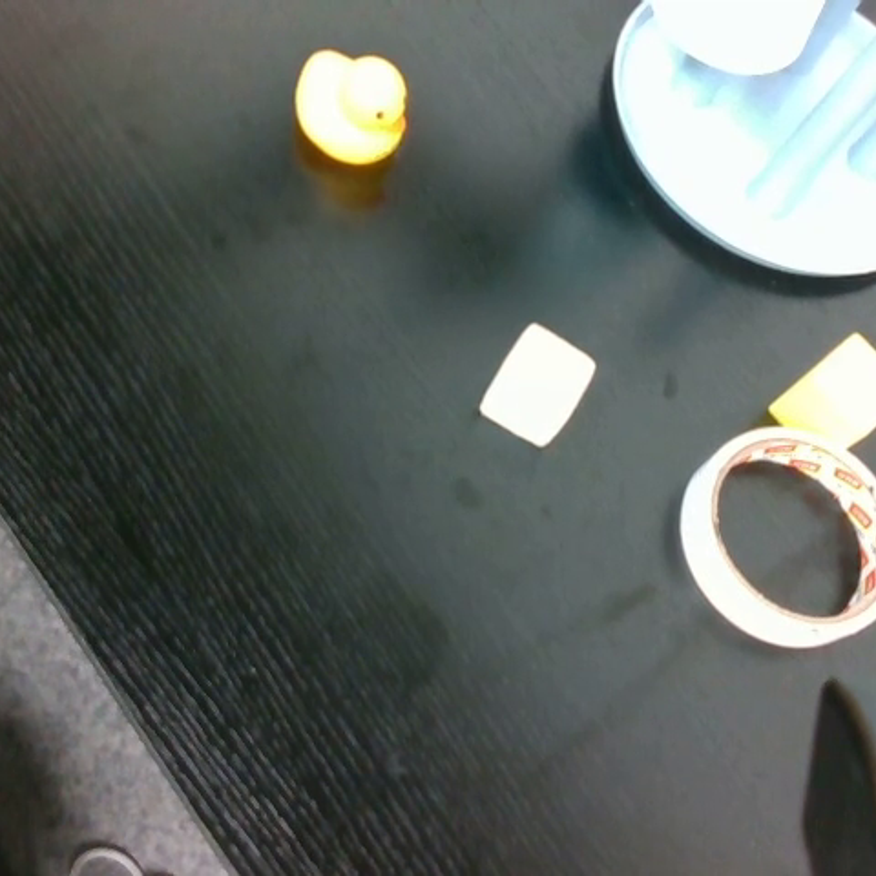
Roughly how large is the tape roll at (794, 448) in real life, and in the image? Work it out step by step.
True span ≈ 9.2 cm
Endpoints: (711, 458), (873, 619)
Span in the image = √((873 − 711)² + (619 − 458)²) = 228 px
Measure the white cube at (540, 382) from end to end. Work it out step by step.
True span ≈ 4.5 cm
Endpoints: (511, 432), (565, 342)
Span in the image = √((565 − 511)² + (432 − 342)²) = 105 px
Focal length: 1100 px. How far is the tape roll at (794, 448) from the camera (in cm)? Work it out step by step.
Depth = focal length × true span / span in the image = 1100 × 9.2 / 228 = 44.4 cm
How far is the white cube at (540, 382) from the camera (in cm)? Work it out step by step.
Depth = focal length × true span / span in the image = 1100 × 4.5 / 105 = 47.1 cm
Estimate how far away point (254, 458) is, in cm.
43.9
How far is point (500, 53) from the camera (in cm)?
55.6
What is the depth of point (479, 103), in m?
0.540
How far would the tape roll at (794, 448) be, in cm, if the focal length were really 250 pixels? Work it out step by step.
Depth = focal length × true span / span in the image = 250 × 9.2 / 228 = 10.1 cm
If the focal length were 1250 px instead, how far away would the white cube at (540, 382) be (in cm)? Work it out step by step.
Depth = focal length × true span / span in the image = 1250 × 4.5 / 105 = 53.6 cm
